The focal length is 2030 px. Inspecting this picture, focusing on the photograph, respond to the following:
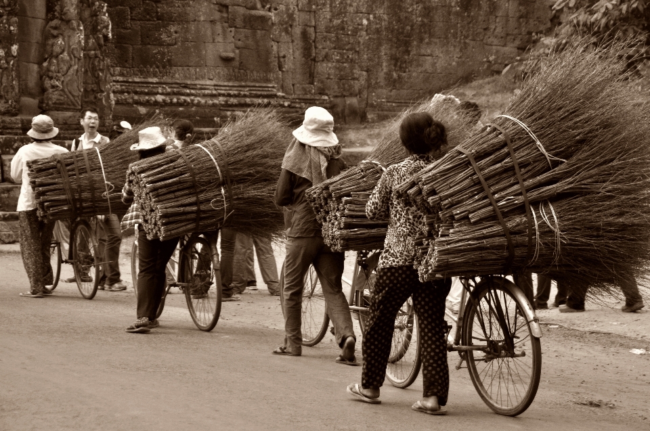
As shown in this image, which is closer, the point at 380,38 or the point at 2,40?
the point at 2,40

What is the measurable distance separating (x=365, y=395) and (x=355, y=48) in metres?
36.0

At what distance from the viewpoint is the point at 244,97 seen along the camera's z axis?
3678 cm

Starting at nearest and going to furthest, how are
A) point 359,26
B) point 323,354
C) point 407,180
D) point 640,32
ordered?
1. point 407,180
2. point 323,354
3. point 640,32
4. point 359,26

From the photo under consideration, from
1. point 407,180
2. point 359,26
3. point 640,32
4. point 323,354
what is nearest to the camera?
point 407,180

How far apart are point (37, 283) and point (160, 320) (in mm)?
2454

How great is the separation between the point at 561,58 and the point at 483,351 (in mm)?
1632

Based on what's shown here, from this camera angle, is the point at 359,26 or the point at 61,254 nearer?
the point at 61,254

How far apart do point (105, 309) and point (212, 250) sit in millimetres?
2596

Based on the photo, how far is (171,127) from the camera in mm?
19594

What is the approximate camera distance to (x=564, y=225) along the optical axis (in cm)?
1012

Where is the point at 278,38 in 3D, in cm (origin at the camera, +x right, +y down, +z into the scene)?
(-102, -387, 4444)

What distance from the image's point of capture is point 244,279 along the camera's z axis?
2070 cm

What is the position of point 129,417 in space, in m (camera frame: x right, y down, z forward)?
(-0.96, 0.99, 9.94)

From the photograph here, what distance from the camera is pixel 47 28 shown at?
98.2 feet

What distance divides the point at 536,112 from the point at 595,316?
7.43 m

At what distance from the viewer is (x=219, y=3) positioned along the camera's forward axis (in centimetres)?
3644

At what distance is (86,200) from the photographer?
18547 millimetres

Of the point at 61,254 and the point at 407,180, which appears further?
the point at 61,254

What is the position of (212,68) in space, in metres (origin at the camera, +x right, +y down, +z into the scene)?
(-2.02, -2.65, 36.62)

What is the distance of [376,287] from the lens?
11.0 meters

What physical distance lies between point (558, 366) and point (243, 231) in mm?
3172

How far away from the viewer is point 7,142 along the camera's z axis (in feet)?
94.8
